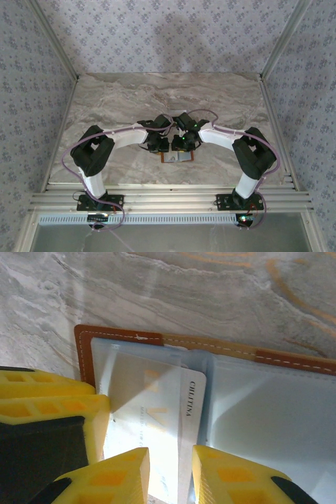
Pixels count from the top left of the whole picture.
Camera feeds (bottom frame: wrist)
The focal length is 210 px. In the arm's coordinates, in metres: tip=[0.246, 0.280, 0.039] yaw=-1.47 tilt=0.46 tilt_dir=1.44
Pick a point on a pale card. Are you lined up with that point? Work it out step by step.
Pale card: pixel (152, 404)
Where the gripper would land: (181, 440)
Error right in the image: about -0.016 m
Error up in the image: about 0.017 m
Image right, in the arm's axes = (cos(yaw), sin(yaw)) = (cos(-1.47), sin(-1.47)) = (0.101, -0.995)
Image up, in the arm's axes = (-sin(yaw), cos(yaw)) = (0.995, 0.101)
Move = error right * image right + error up * image up = -0.016 * (0.101, -0.995) + 0.017 * (0.995, 0.101) = (0.015, 0.018) m
Target = tip + move = (0.246, 0.280) + (0.015, 0.018) = (0.261, 0.298) m
Length of the move = sqrt(0.015^2 + 0.018^2) = 0.023 m
Lined up (within 0.02 m)? 0.023 >= 0.02, so no
